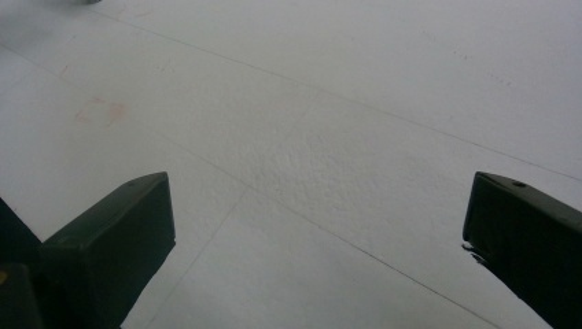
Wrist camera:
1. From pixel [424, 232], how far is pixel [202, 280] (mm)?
I get 131 millimeters.
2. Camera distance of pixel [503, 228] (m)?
0.079 meters or so.
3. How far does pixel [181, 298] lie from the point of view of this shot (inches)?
That's 6.8 inches.
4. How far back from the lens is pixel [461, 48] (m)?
It's about 0.227 meters away.
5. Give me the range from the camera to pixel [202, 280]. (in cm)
I'd say 17.6 centimeters.
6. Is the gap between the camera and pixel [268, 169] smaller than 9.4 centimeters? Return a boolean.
false
